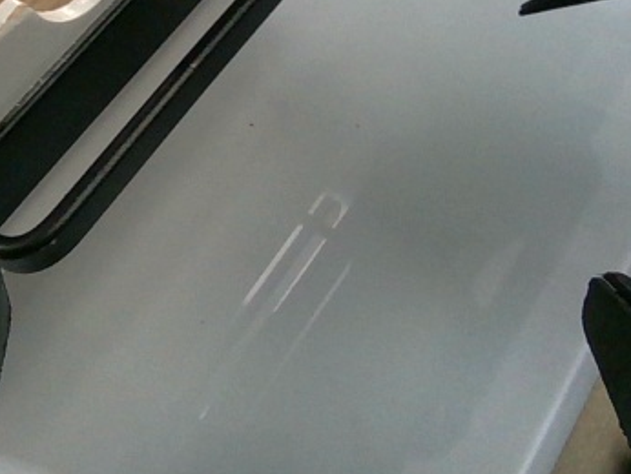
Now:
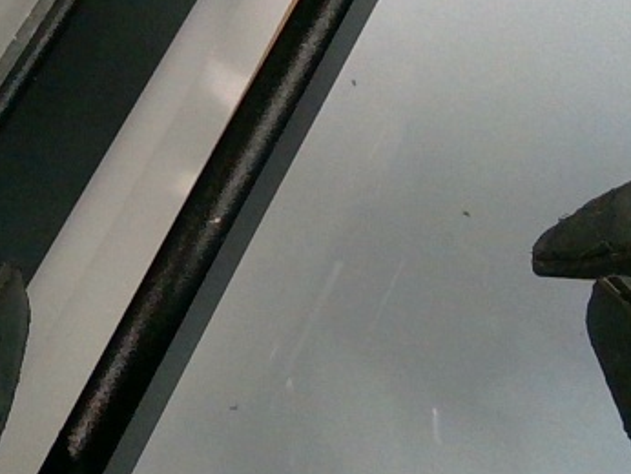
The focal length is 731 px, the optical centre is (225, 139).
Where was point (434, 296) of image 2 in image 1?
[230, 175]
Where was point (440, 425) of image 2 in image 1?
[216, 242]
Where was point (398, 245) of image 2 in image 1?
[217, 147]
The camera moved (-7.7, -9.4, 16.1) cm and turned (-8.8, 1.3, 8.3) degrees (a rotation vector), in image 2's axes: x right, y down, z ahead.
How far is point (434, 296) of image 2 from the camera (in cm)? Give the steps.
In image 1: (230, 175)
Lens distortion: small
Corrected for the turn = (230, 175) rotated by (8.8, -1.3, -8.3) degrees = (210, 63)
Shift in y = 63 - 296 = -233 px
Pixels from centre = 63 - 139 = -76 px
Depth = (focal length · move down - pixels from centre · move ahead) / shift = (731 · (-9.4) - (-76) · 16.1) / (-233) = (-6871.4 - (-1223.6)) / (-233) = -5647.8 / (-233) = 24.2 cm
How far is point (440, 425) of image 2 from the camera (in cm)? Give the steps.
In image 1: (216, 242)
Lens distortion: small
Corrected for the turn = (216, 242) rotated by (8.8, -1.3, -8.3) degrees = (206, 131)
Shift in y = 131 - 425 = -294 px
Pixels from centre = 131 - 139 = -8 px
Depth = (focal length · move down - pixels from centre · move ahead) / shift = (731 · (-9.4) - (-8) · 16.1) / (-294) = (-6871.4 - (-128.8)) / (-294) = -6742.6 / (-294) = 22.9 cm
